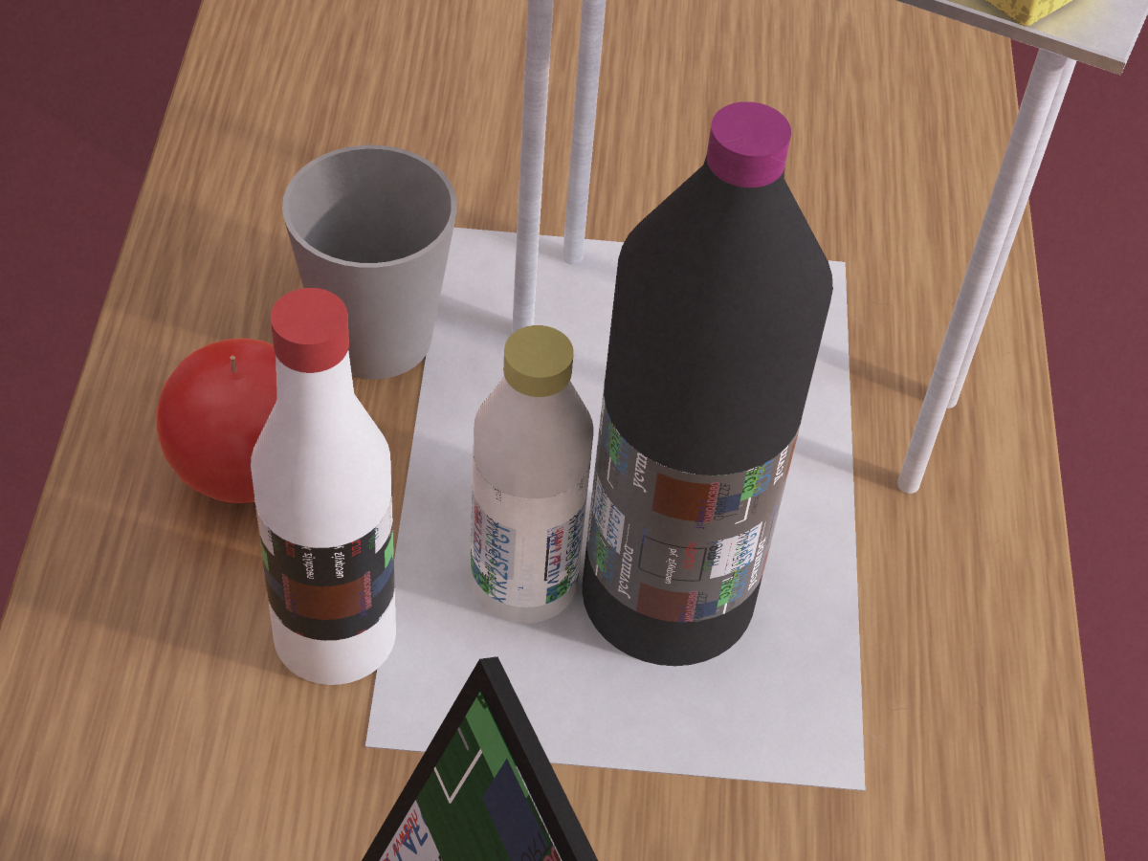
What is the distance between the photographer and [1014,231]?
2.960ft

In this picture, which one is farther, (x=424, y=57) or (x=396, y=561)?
(x=424, y=57)

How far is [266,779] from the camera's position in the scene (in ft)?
2.77

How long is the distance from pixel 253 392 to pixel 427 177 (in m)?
0.16

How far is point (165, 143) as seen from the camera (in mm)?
1104

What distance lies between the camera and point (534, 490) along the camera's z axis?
81.8 cm

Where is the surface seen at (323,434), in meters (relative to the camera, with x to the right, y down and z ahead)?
(-0.103, 0.002, 0.748)

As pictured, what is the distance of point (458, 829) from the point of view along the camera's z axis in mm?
687

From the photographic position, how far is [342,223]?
990 millimetres

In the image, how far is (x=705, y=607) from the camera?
2.806ft

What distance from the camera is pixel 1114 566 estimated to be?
1.77 metres

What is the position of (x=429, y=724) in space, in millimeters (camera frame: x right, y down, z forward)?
(-69, 140, 866)

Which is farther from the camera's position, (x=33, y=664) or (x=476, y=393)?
(x=476, y=393)

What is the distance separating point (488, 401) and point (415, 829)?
19.9 cm

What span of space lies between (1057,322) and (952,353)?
1145mm

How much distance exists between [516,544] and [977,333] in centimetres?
28.3

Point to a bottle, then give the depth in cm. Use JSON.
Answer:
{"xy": [530, 481], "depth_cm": 81.3}

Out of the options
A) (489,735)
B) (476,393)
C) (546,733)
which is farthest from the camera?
(476,393)
